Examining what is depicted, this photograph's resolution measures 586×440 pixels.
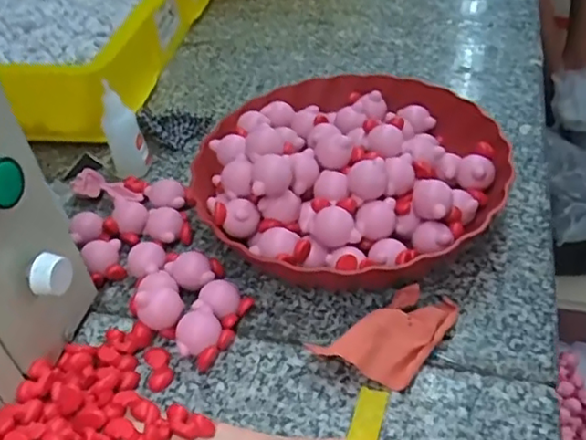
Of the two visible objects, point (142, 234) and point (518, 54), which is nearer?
point (142, 234)

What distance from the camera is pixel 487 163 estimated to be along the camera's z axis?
478mm

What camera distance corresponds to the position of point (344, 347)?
374mm

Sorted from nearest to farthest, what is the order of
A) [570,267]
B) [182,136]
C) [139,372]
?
[139,372] → [182,136] → [570,267]

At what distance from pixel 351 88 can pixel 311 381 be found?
0.299m

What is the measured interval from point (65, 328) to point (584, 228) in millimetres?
1192

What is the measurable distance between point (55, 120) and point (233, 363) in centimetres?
35.4

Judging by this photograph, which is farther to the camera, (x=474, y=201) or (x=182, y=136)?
(x=182, y=136)

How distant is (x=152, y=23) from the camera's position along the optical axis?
719 millimetres

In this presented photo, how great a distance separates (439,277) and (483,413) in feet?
0.377

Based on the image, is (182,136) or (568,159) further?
(568,159)

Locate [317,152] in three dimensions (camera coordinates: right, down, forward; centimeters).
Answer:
(1.9, -5.2, 47.8)

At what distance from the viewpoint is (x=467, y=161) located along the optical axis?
0.489 meters

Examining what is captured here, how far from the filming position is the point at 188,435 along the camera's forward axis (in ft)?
1.176

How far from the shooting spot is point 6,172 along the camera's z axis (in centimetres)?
32.9

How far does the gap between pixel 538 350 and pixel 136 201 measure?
0.336 metres

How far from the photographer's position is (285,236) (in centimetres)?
44.2

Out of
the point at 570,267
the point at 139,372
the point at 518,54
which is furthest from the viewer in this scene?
the point at 570,267

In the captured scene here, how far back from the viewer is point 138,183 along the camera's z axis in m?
0.553

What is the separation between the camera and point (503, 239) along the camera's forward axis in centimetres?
47.7

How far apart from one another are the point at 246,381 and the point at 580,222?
1.143m

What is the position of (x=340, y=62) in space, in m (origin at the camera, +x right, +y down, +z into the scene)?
(0.056, -0.185, 0.723)

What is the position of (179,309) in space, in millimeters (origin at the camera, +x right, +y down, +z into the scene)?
(-76, 60, 413)
